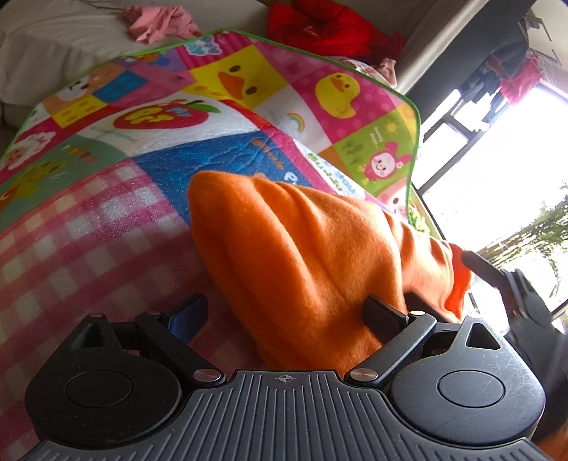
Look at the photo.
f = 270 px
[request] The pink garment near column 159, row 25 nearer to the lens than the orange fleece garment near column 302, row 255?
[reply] Nope
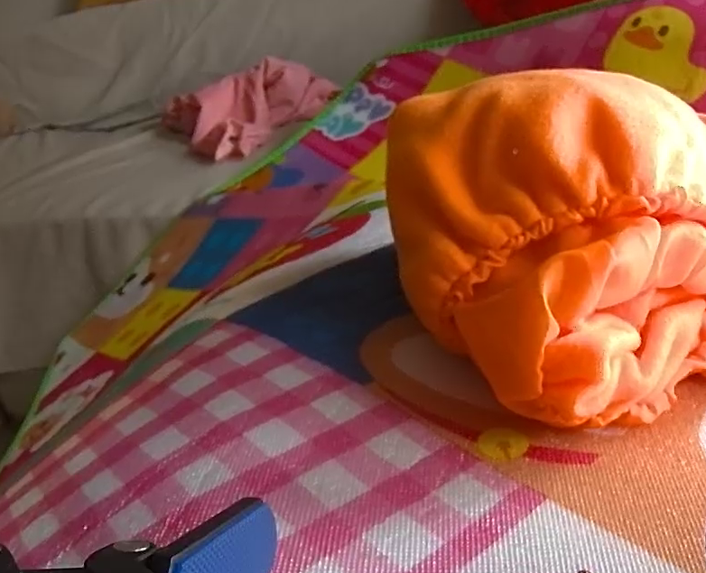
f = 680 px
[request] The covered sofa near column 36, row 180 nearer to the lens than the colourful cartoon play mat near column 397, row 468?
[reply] Nope
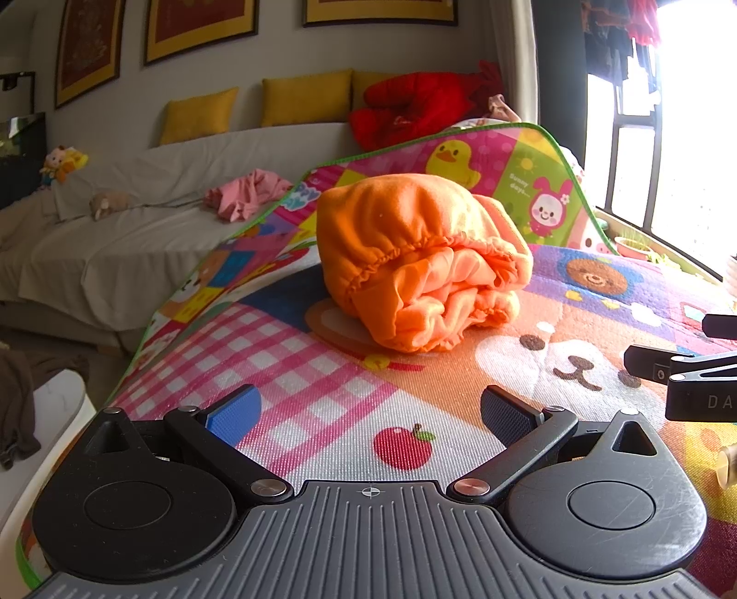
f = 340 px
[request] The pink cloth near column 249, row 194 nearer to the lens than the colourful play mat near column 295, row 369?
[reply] Nope
